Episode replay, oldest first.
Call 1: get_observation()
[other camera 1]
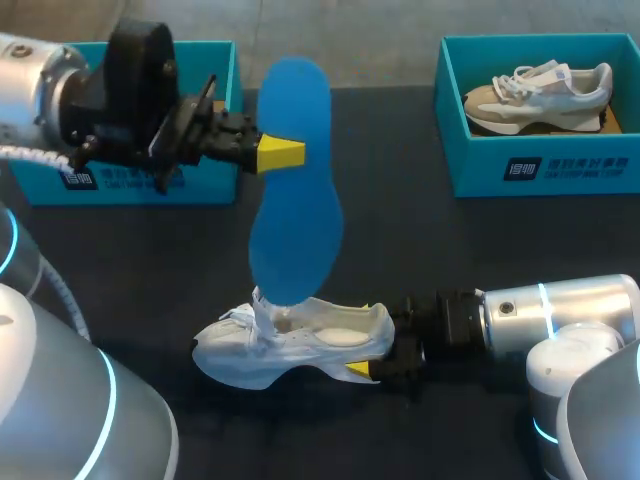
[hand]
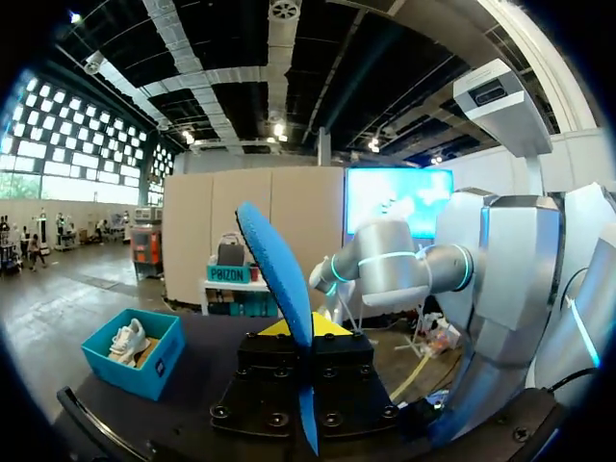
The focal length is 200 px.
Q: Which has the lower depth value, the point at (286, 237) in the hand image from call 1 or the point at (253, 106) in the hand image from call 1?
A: point at (286, 237) in the hand image from call 1
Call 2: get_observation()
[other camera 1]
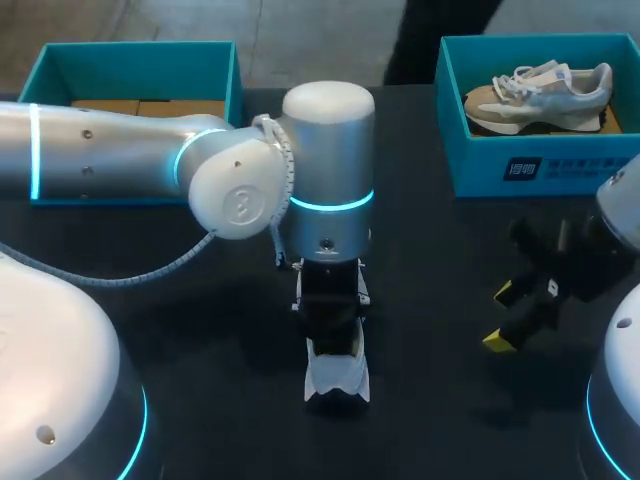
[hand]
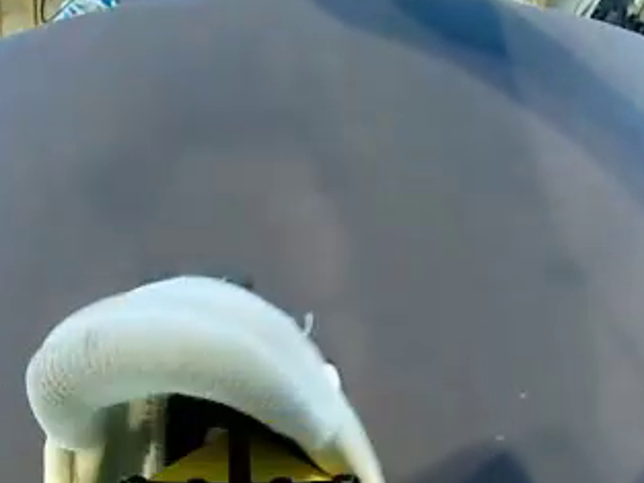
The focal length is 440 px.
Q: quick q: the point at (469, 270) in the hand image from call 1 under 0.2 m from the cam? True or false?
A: False
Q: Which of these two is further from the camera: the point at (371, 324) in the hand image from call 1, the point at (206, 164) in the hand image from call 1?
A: point at (206, 164) in the hand image from call 1
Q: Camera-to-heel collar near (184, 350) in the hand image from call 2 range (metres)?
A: 0.08
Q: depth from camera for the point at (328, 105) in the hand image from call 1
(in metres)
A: 4.82
